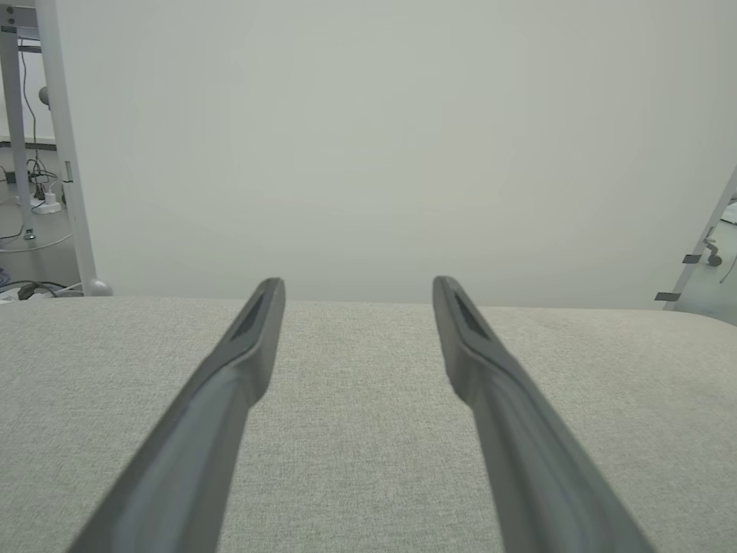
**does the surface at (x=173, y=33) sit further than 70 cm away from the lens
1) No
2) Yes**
1) No

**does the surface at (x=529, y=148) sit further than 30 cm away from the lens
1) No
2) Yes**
2) Yes

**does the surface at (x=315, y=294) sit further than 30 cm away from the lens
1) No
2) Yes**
2) Yes

